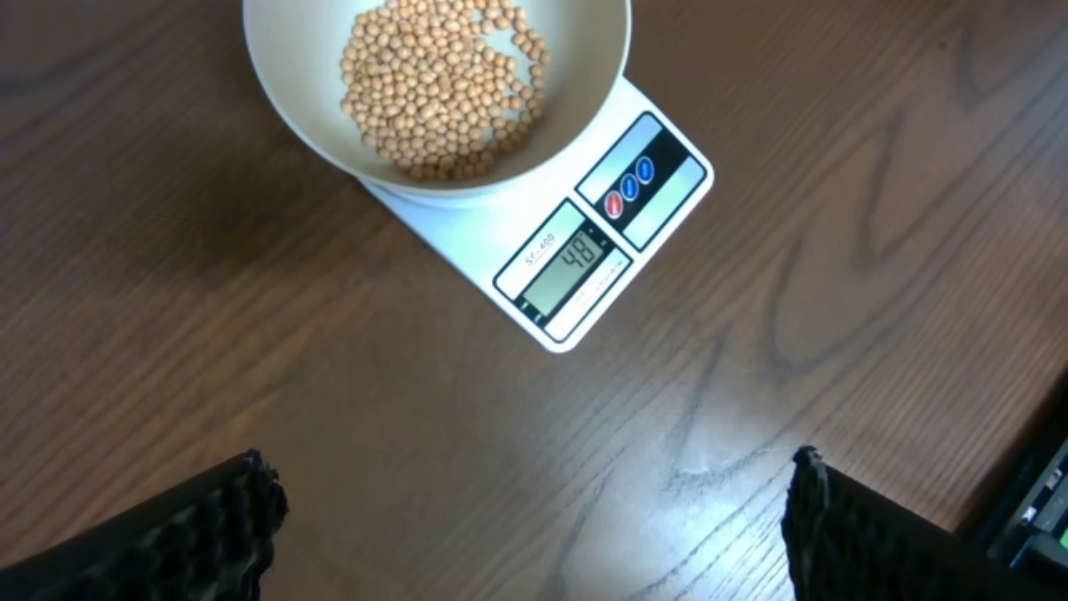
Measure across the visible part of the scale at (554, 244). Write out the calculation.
Physical span ≈ 15.0 cm
Edge pixels: (462, 272), (630, 84)
Span in pixels = sqrt((630 - 462)^2 + (272 - 84)^2) = 252 px
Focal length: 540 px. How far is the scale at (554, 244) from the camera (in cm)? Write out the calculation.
Depth = focal length * physical span / span in pixels = 540 * 15.0 / 252 = 32.1 cm
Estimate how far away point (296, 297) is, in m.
0.318
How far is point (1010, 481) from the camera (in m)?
0.351
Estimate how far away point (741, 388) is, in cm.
33.9
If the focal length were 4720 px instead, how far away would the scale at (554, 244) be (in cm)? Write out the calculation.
Depth = focal length * physical span / span in pixels = 4720 * 15.0 / 252 = 281.0 cm
